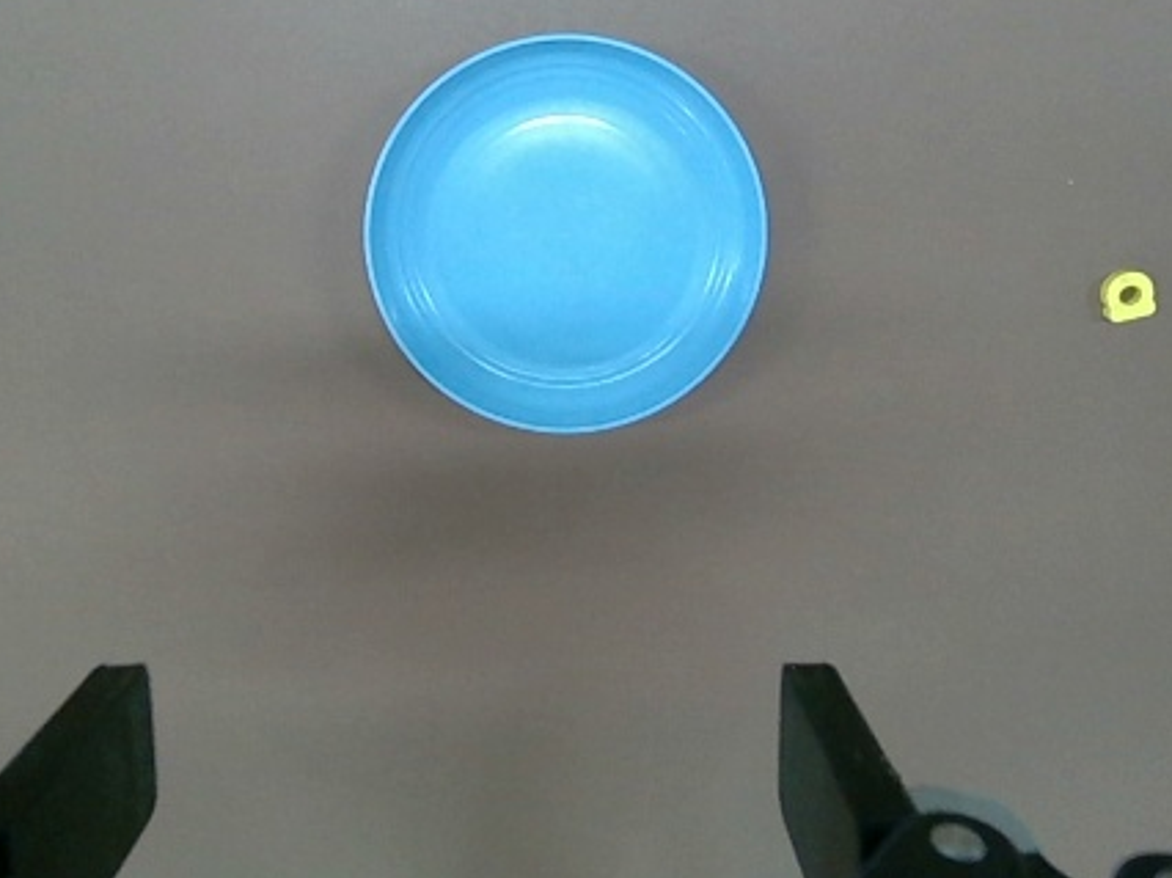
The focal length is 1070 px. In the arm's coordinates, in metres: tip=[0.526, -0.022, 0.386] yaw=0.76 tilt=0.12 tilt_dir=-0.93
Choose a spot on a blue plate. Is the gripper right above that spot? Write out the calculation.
Blue plate: at (568, 205)
Going straight down, the gripper lands at: (526, 250)
Error right in the image ≈ 0.021 m
Error up in the image ≈ 0.023 m
Image right, in the arm's axes = (cos(yaw), sin(yaw)) = (cos(0.76), sin(0.76)) = (0.725, 0.689)
Image up, in the arm's axes = (-sin(yaw), cos(yaw)) = (-0.689, 0.725)
Move = error right * image right + error up * image up = 0.021 * (0.725, 0.689) + 0.023 * (-0.689, 0.725) = (-0.001, 0.031) m
Target = tip + move = (0.526, -0.022) + (-0.001, 0.031) = (0.525, 0.009) m
Length of the move = sqrt((-0.001)^2 + 0.031^2) = 0.031 m
Lined up (within 0.02 m)? 0.031 >= 0.02, so no
